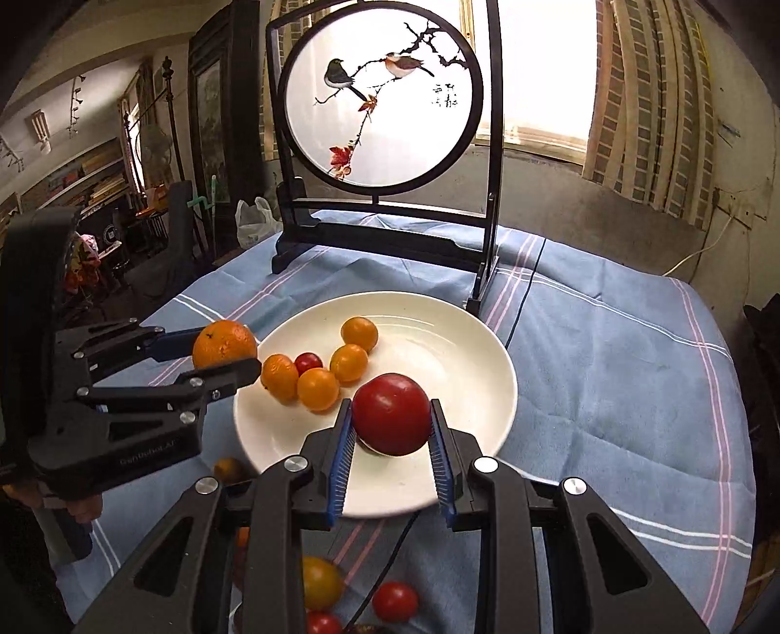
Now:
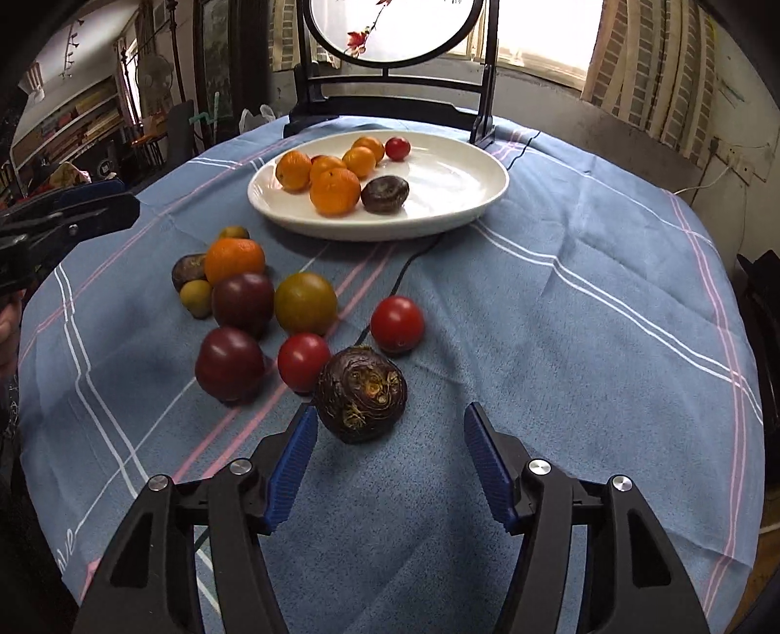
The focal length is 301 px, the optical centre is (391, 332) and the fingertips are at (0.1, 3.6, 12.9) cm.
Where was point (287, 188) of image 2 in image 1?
[276, 399]
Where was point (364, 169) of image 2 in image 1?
[356, 374]
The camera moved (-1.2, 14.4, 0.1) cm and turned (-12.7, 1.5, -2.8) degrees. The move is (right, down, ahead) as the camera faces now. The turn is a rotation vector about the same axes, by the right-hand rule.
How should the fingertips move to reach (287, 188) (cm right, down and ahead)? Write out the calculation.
Match in image 1: (276, 399)
Lens distortion: too large to triangulate
Depth ≈ 27.0 cm
Right of the camera ≈ -10.7 cm
Down from the camera ≈ -14.8 cm
Offset = (right, down, depth) − fingertips = (-10.7, -14.8, 27.0) − (0.1, 3.6, 12.9) = (-10.8, -18.4, 14.1) cm
Between the fingers? no
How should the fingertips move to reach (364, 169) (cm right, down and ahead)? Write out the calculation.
Match in image 1: (356, 374)
Lens distortion: too large to triangulate
Depth ≈ 27.8 cm
Right of the camera ≈ -2.8 cm
Down from the camera ≈ -16.8 cm
Offset = (right, down, depth) − fingertips = (-2.8, -16.8, 27.8) − (0.1, 3.6, 12.9) = (-2.9, -20.4, 14.9) cm
Between the fingers? no
